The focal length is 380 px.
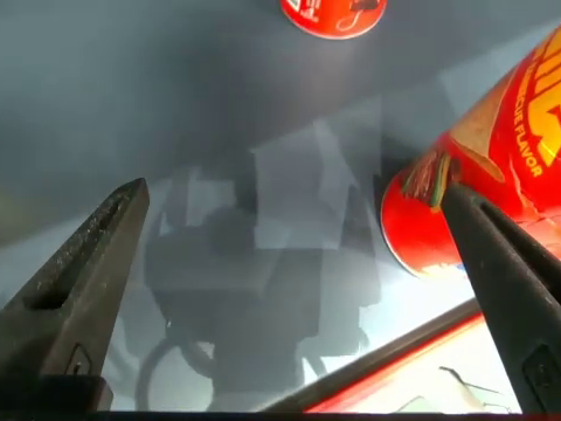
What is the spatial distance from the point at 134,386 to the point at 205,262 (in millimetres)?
65

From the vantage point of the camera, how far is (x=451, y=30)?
238 millimetres

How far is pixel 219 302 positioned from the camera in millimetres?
184

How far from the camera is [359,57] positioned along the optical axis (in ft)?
0.748

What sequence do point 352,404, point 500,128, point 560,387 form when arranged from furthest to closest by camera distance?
1. point 352,404
2. point 500,128
3. point 560,387

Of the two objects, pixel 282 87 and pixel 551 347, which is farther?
pixel 282 87

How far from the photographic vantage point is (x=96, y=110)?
0.206 metres

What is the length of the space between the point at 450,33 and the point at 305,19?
3.62 inches

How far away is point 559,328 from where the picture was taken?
2.98 inches

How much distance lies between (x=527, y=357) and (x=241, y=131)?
0.163m

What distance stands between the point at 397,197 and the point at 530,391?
109mm

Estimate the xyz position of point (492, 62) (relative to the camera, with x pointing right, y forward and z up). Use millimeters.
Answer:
(128, 234, 89)

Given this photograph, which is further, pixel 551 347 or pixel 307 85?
pixel 307 85

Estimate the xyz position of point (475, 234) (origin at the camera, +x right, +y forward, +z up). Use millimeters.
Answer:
(54, 108, -7)

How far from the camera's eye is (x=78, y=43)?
0.709 feet

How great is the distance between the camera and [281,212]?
19.7cm

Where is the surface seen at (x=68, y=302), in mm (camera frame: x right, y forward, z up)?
(-44, 76, -19)

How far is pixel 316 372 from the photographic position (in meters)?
0.177

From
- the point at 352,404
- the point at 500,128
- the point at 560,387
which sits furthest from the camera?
the point at 352,404

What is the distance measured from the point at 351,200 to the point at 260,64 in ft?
0.312

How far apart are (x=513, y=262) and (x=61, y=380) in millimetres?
99

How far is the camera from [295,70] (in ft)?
0.729

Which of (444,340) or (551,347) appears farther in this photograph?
(444,340)
